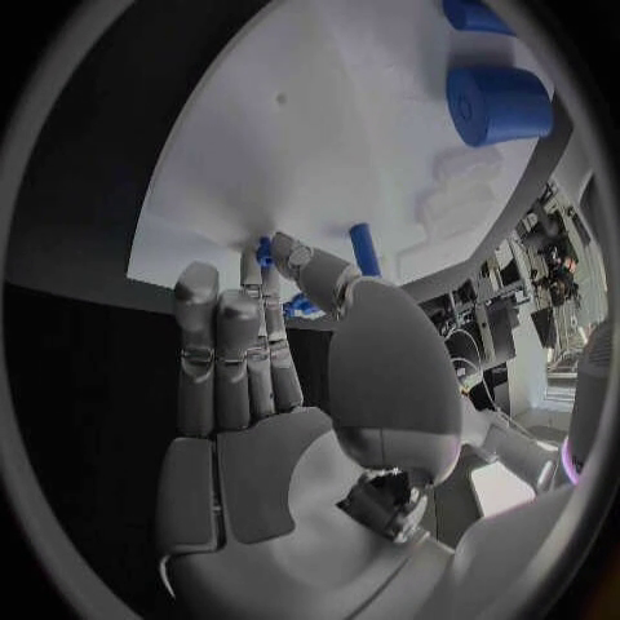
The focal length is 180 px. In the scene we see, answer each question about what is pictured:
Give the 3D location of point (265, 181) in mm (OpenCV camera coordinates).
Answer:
(-22, -57, 84)

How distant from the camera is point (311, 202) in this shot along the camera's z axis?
0.107 meters

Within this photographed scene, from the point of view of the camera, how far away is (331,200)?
0.110 meters

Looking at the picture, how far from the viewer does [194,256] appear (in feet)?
0.430

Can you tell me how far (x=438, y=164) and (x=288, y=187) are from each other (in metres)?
0.111

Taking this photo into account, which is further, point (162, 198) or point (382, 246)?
point (382, 246)

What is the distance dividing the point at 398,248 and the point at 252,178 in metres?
0.182

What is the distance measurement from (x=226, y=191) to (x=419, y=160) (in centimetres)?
12.4

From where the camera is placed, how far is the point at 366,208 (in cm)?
12.4

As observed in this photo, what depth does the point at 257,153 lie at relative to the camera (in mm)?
69

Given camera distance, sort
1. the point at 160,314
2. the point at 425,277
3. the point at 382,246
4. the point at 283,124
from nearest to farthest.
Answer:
the point at 283,124 → the point at 382,246 → the point at 160,314 → the point at 425,277

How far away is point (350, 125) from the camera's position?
6.4 centimetres

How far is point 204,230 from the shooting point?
0.104 meters

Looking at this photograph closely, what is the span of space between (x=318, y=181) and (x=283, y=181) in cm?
2.1

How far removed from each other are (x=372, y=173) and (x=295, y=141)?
55 millimetres

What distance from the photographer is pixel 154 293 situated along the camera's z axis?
0.586ft

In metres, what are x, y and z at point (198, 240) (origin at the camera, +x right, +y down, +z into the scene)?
(-0.081, -0.042, 0.112)

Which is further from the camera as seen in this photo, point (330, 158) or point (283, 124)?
point (330, 158)

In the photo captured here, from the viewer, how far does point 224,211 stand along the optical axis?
0.309ft

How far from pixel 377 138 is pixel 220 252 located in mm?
131

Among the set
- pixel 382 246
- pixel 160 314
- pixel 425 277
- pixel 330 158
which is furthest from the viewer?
pixel 425 277

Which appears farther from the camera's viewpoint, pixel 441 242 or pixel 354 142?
pixel 441 242

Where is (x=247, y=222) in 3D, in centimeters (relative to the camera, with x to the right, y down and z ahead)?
(-4.0, -4.8, 11.0)
